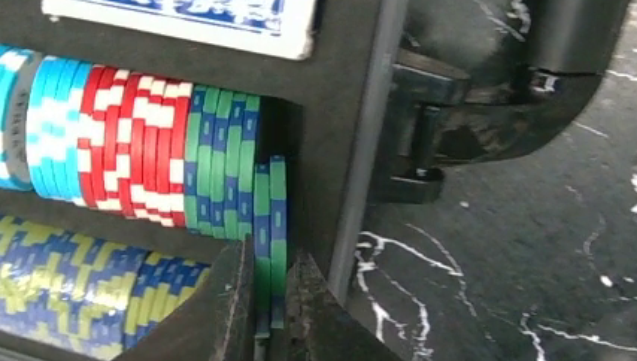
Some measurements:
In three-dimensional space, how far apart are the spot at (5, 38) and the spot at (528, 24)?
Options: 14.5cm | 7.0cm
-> 14.5cm
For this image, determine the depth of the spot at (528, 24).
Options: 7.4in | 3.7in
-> 7.4in
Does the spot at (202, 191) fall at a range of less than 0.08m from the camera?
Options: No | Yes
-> No
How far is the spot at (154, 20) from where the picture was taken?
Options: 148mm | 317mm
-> 148mm
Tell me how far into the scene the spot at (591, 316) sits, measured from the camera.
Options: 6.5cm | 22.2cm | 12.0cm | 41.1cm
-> 22.2cm
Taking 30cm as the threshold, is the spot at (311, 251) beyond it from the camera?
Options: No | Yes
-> No
